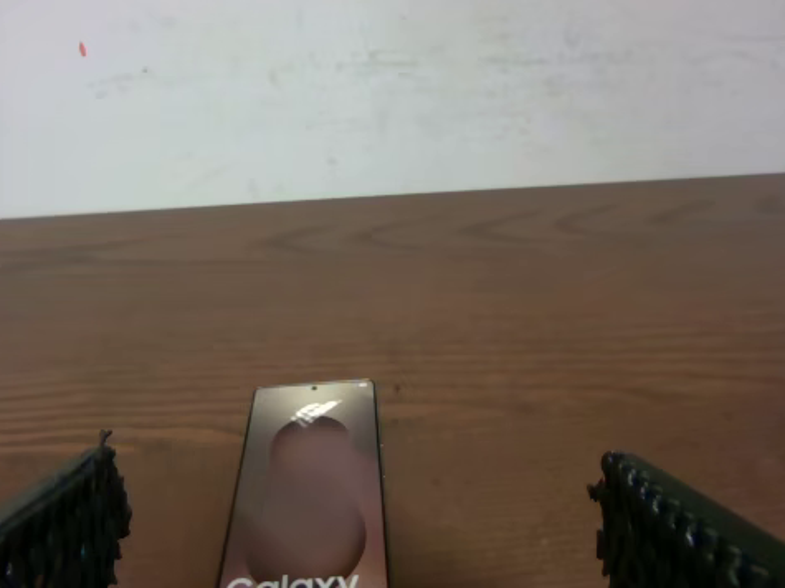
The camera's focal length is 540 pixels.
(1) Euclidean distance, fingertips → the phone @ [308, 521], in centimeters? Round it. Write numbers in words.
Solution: nineteen centimetres
